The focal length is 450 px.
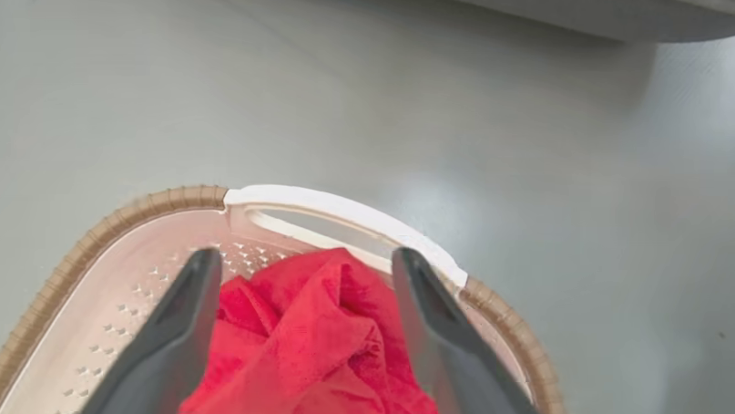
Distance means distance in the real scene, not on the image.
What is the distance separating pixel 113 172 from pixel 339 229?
26.9 cm

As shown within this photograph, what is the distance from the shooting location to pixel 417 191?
38.1cm

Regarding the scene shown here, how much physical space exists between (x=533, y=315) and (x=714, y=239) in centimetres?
16.3

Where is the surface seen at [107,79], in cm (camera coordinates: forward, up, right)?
(40.6, 12.2, -24.7)

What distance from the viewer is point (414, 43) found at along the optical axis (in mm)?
434

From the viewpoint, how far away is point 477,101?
0.414 m

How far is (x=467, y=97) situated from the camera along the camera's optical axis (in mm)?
415

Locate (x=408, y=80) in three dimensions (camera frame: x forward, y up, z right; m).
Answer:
(0.419, 0.115, 0.036)

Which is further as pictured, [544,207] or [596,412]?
[544,207]

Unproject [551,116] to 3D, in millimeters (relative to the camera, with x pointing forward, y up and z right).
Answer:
(412, 79, 159)

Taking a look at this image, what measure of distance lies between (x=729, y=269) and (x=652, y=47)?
20.9cm

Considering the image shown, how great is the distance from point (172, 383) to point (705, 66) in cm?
52.3

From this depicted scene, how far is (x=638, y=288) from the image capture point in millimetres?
360

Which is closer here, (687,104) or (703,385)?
(703,385)

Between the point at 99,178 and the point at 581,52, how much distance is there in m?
0.450

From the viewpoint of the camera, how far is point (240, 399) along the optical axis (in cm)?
17.8

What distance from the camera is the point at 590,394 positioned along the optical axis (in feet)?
1.082

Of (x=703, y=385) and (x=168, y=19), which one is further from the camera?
(x=168, y=19)

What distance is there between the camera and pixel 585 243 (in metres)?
0.371

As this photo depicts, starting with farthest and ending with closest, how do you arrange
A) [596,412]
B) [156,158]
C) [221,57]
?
[221,57], [156,158], [596,412]

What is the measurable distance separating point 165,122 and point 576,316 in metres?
0.378

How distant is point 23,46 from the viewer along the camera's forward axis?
0.417 m

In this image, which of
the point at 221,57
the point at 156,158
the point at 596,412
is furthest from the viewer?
the point at 221,57
